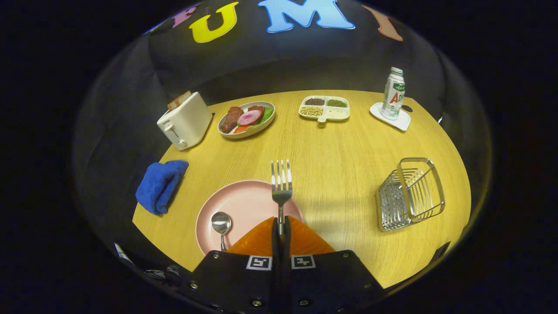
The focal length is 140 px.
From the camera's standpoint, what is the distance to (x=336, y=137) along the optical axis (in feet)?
1.09

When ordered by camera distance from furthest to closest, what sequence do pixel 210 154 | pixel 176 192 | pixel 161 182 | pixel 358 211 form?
pixel 210 154, pixel 176 192, pixel 161 182, pixel 358 211

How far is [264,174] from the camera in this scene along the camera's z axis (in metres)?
0.29

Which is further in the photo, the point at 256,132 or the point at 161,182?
the point at 256,132

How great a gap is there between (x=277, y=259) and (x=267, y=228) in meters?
0.05

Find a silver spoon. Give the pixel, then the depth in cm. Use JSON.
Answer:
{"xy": [221, 224], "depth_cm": 21.4}

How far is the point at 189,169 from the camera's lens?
0.35 metres

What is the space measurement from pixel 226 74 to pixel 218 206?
2.137 ft

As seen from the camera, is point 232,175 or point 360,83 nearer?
point 232,175

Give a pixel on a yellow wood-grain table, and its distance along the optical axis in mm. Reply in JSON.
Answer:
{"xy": [340, 148], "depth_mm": 305}

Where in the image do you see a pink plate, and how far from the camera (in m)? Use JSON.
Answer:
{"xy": [244, 198], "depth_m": 0.250}

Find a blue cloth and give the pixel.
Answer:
(160, 185)

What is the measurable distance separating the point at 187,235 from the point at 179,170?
20.1 cm

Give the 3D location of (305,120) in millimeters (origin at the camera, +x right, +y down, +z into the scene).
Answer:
(67, -143, 403)

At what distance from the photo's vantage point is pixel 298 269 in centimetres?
5.4

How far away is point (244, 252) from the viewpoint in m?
0.07

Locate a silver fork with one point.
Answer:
(282,185)

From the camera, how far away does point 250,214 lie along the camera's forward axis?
22.8 centimetres

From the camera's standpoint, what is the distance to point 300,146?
13.03 inches

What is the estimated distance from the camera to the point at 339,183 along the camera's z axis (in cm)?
24.7

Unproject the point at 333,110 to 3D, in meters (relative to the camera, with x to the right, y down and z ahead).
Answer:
(0.155, -0.185, 0.391)

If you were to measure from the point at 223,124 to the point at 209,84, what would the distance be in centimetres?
40.2
